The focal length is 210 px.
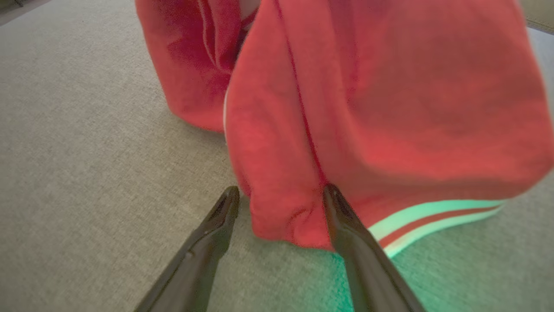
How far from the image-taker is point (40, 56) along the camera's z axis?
0.655 feet
